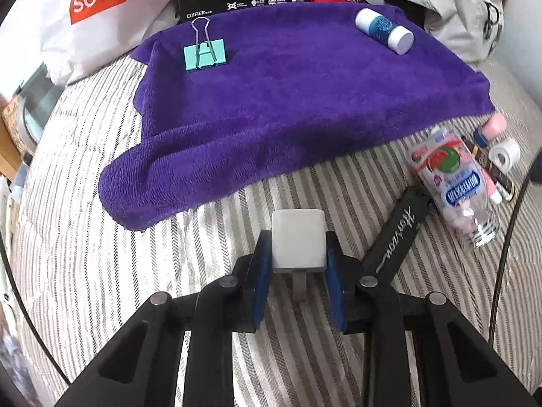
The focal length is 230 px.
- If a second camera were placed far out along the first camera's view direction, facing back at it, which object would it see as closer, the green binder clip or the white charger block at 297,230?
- The green binder clip.
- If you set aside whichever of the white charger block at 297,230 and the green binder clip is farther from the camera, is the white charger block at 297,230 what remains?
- Yes.
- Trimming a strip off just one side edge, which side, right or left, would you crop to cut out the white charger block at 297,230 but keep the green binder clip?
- Right.
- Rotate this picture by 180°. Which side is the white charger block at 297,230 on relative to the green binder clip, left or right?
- Left.
